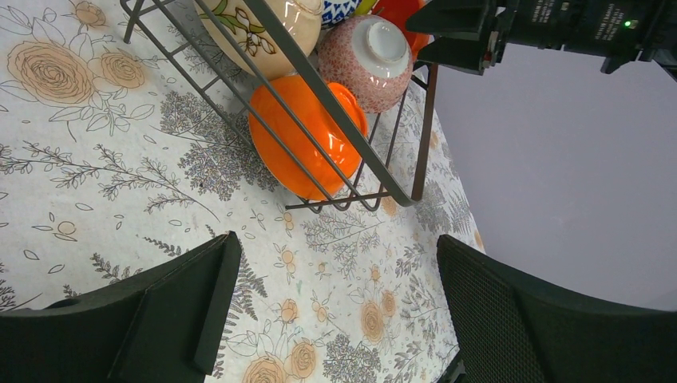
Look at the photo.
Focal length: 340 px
Up or down in the image: which way must the pink-red patterned bowl @ (x=365, y=60) move to reach the dish rack @ (x=391, y=189)?
Answer: down
Taking the dish rack @ (x=391, y=189) as the reference, is the pink-red patterned bowl @ (x=365, y=60) farther or closer from the camera's point of view?
Answer: farther
Quick one: is the gripper right or left of the pink-red patterned bowl @ (x=365, y=60) in the frame?
Answer: left
Which sideways direction is toward the beige bowl @ (x=243, y=23) for the gripper, left or right?
Answer: left
gripper needs to line up with the dish rack @ (x=391, y=189) — move left or right?
Answer: right
The dish rack @ (x=391, y=189) doesn't move. Which direction in the frame, up or down, does the beige bowl @ (x=243, y=23) have to travel to reach it?
Answer: down
